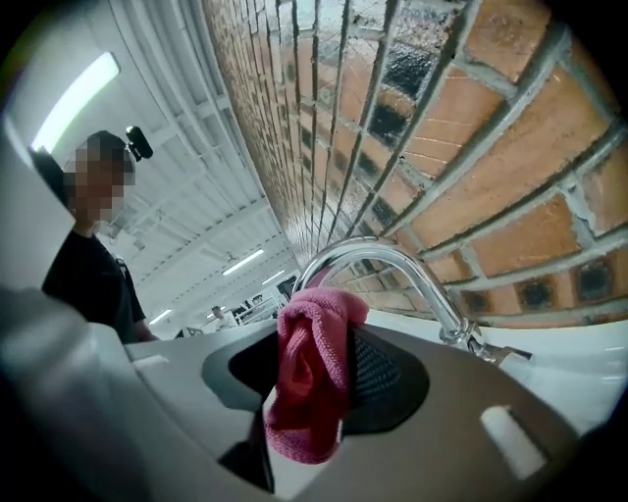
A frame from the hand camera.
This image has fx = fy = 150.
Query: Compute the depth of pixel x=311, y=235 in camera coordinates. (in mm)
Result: 811 mm.
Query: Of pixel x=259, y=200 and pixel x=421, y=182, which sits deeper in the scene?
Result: Pixel x=259, y=200.
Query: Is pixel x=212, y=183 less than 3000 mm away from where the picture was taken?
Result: Yes.
